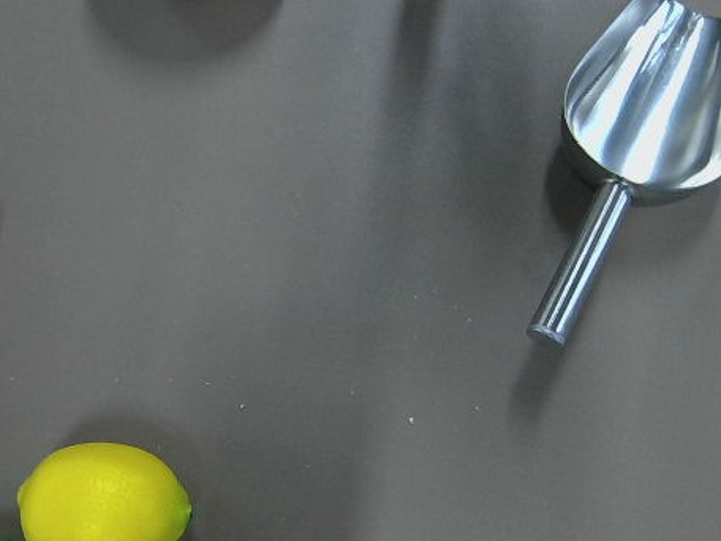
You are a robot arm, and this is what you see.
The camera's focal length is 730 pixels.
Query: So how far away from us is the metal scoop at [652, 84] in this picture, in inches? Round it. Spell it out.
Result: Seventeen inches.
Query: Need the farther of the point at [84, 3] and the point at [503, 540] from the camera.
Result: The point at [84, 3].
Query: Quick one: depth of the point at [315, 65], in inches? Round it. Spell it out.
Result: Eighteen inches.
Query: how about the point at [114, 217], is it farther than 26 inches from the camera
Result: No.
